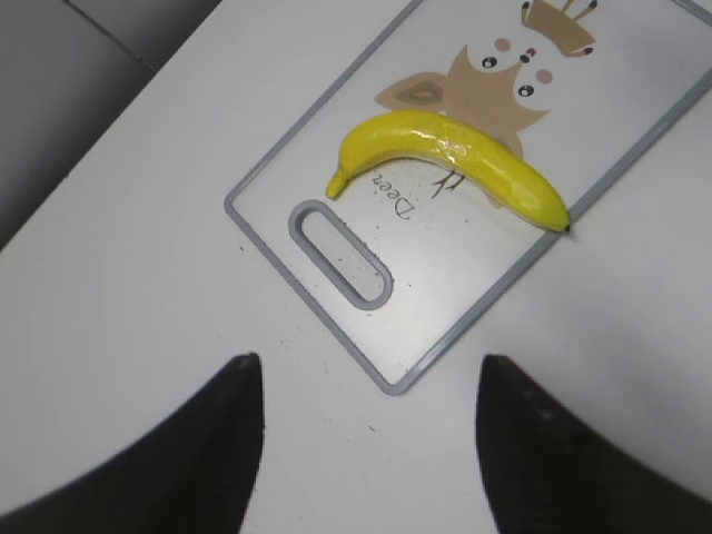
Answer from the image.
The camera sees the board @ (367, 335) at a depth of 415 millimeters.
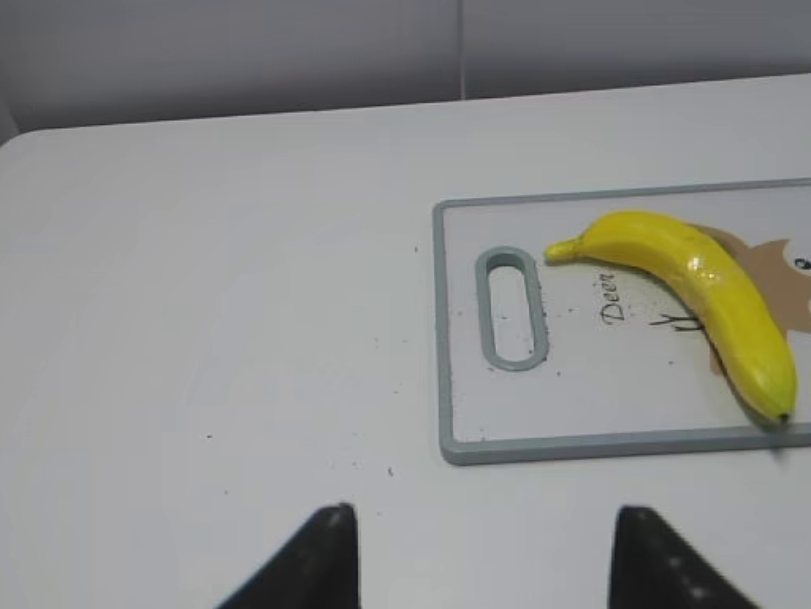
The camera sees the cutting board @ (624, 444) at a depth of 404 millimeters.
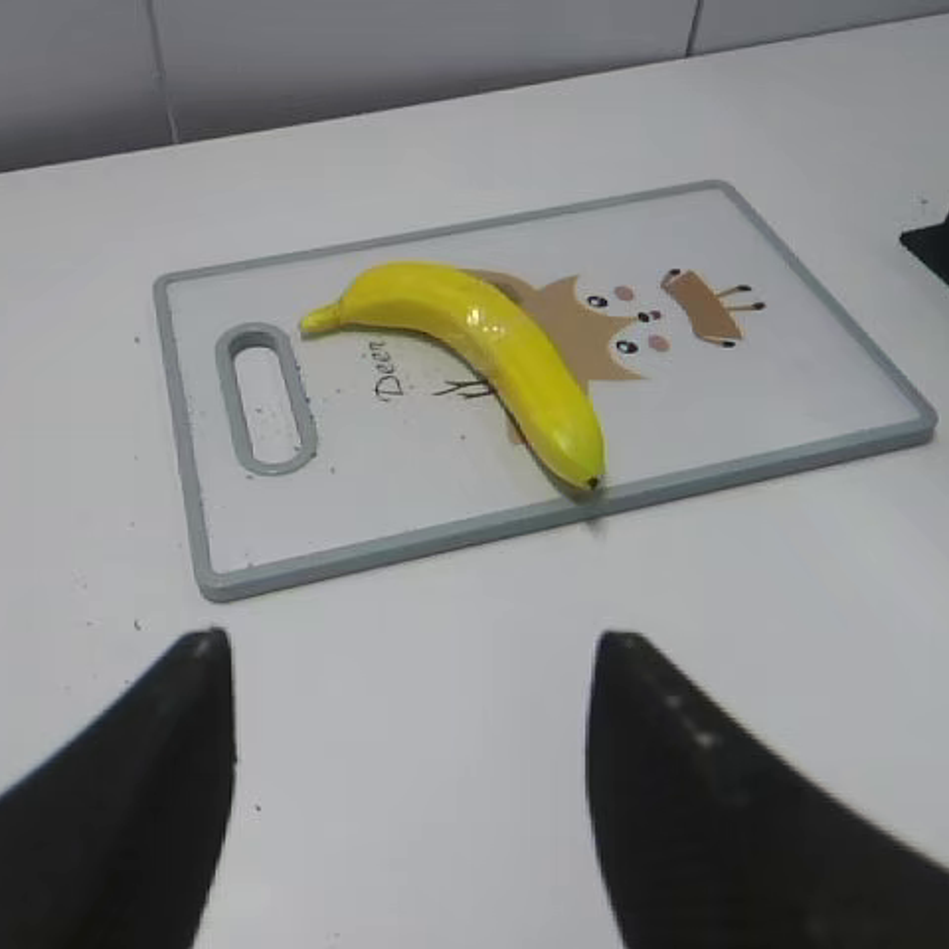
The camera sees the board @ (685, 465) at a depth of 448 millimeters.
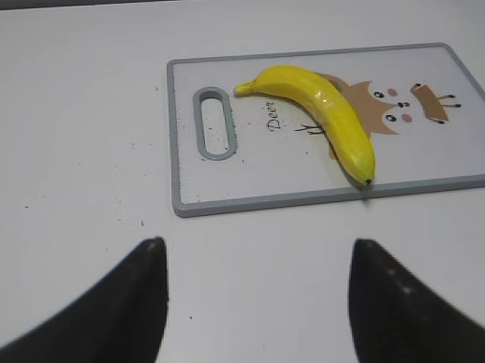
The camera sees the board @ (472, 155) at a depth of 461 millimeters.
